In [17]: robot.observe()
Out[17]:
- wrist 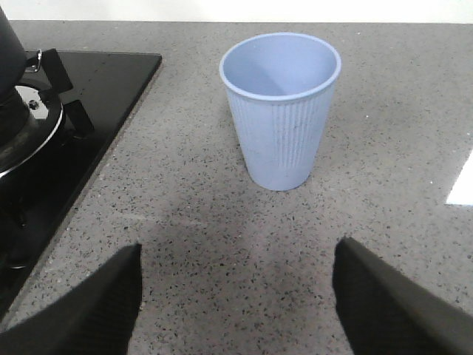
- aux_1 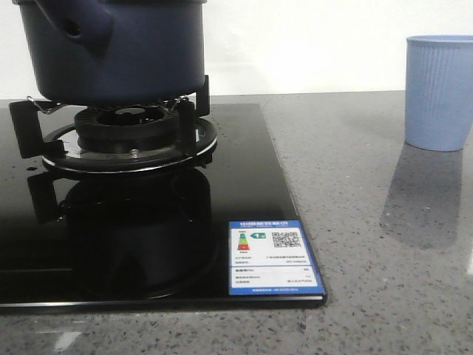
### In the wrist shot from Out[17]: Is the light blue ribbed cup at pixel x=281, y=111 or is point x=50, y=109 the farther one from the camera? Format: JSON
{"result": "point x=50, y=109"}

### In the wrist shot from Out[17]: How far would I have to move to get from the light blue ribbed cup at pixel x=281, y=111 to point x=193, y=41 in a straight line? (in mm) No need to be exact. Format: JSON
{"result_mm": 322}

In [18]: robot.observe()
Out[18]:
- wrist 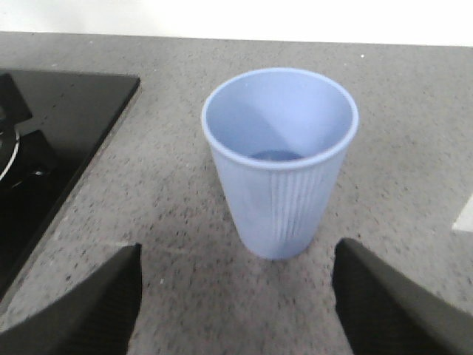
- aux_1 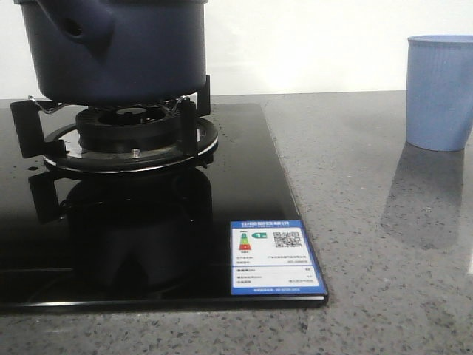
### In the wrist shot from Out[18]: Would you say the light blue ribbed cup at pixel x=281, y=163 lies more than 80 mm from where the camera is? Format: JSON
{"result": true}

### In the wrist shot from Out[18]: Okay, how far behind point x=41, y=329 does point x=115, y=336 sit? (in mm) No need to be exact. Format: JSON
{"result_mm": 21}

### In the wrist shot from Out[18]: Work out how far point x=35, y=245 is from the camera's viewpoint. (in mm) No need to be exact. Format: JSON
{"result_mm": 267}

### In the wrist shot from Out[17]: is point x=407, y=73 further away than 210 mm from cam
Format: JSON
{"result": true}

